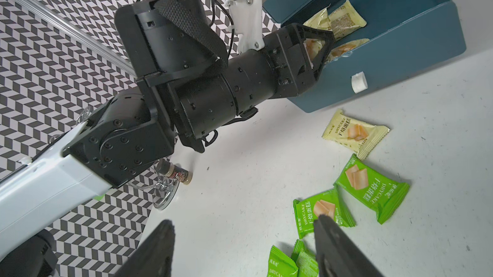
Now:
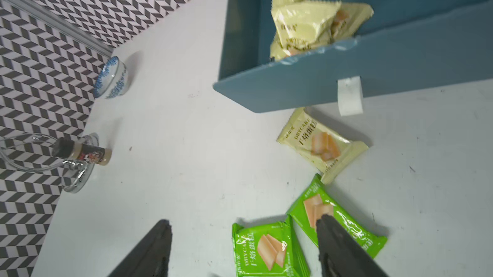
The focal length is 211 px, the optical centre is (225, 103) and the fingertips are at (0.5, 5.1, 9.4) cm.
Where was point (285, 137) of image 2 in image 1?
[328, 133]
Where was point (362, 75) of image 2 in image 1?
[365, 70]
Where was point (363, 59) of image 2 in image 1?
[363, 61]
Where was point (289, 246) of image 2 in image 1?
[337, 203]
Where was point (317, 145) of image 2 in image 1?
[352, 133]
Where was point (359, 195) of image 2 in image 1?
[386, 162]
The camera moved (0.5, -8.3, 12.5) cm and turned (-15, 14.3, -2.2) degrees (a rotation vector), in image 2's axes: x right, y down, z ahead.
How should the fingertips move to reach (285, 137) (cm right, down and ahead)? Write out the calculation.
Same point in image 1: (328, 133)
Lens distortion: small
Corrected for the turn = (328, 133) rotated by (15, -14.3, 2.2) degrees = (268, 80)
Shift in y = 80 - 137 = -57 px
Pixels from centre = 80 - 103 = -23 px
Depth = (focal length * move down - pixels from centre * move ahead) / shift = (211 * (-8.3) - (-23) * 12.5) / (-57) = (-1751.3 - (-287.5)) / (-57) = -1463.8 / (-57) = 25.7 cm
Right of the camera ≈ 7.2 cm
Down from the camera ≈ 3.8 cm
From the fingertips = (right, down, depth) - fingertips = (7.2, 3.8, 25.7) - (0.5, 5.1, 9.4) = (6.7, -1.3, 16.3) cm
Would the fingertips close on that exact spot? no
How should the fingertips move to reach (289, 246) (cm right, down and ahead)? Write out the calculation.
Same point in image 1: (337, 203)
Lens distortion: small
Corrected for the turn = (337, 203) rotated by (15, -14.3, 2.2) degrees = (268, 138)
Shift in y = 138 - 246 = -108 px
Pixels from centre = 138 - 103 = 35 px
Depth = (focal length * move down - pixels from centre * move ahead) / shift = (211 * (-8.3) - 35 * 12.5) / (-108) = (-1751.3 - 437.5) / (-108) = -2188.8 / (-108) = 20.3 cm
Right of the camera ≈ 6.1 cm
Down from the camera ≈ 12.8 cm
From the fingertips = (right, down, depth) - fingertips = (6.1, 12.8, 20.3) - (0.5, 5.1, 9.4) = (5.6, 7.7, 10.9) cm
Would the fingertips close on that exact spot? no
